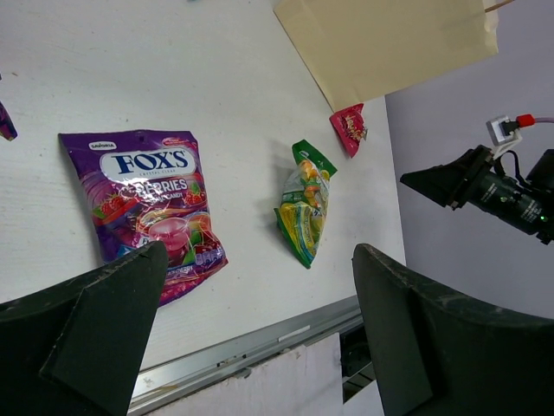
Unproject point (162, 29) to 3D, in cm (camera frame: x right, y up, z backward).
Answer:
(-12.4, 20.8, -38.5)

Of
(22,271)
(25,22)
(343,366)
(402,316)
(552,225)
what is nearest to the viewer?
(402,316)

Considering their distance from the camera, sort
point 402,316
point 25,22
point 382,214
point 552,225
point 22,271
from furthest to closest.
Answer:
point 382,214 → point 552,225 → point 25,22 → point 22,271 → point 402,316

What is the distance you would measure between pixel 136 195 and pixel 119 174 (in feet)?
0.077

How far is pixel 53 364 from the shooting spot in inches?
2.91

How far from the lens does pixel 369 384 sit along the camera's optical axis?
0.642m

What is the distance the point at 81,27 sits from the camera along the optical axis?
0.319 metres

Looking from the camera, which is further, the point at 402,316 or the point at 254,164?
the point at 254,164

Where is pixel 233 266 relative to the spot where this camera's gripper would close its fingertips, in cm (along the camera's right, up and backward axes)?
(-4.1, -5.1, -27.1)

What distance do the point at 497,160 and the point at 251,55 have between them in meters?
0.396

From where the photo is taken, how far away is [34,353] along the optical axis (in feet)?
0.223

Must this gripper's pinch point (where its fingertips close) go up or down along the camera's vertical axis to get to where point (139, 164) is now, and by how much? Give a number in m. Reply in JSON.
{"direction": "up", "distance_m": 0.061}

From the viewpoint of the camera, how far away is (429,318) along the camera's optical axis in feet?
0.251

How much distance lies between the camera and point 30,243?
0.269m

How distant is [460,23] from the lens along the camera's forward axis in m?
0.448

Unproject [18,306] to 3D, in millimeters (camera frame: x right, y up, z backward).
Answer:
(-59, -22, -78)

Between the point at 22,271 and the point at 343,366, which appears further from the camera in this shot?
the point at 343,366

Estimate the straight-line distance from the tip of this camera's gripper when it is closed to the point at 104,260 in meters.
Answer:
0.206

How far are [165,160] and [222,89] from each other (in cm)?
15.6

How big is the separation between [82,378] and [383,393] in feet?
0.291

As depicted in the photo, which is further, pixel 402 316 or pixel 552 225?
pixel 552 225

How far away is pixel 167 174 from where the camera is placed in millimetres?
334

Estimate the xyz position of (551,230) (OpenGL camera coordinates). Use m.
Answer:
(0.387, -0.026, -0.463)

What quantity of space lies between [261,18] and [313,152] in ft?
0.736

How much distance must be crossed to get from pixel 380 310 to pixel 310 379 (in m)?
0.445

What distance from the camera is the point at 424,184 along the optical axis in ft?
1.709

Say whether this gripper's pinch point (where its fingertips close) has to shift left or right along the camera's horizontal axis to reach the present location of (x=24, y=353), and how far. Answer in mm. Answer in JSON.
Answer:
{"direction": "left", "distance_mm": 42}
